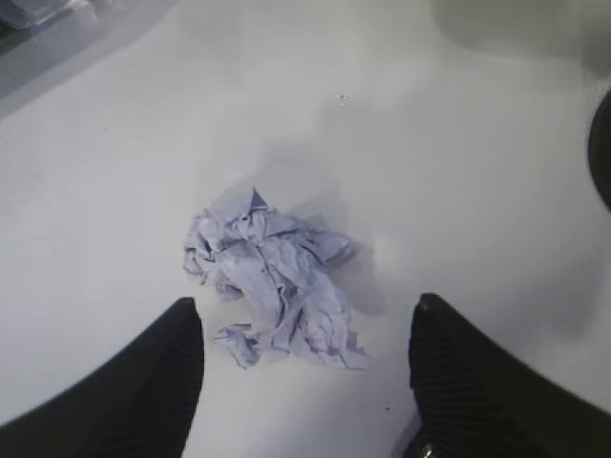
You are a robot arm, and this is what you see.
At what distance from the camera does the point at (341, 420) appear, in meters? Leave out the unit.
0.208

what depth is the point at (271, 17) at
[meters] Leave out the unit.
0.221

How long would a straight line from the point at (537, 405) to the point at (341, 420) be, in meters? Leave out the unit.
0.152

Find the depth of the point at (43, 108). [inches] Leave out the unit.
8.9

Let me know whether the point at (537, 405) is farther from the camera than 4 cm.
yes

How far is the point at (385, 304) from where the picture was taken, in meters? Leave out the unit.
0.209

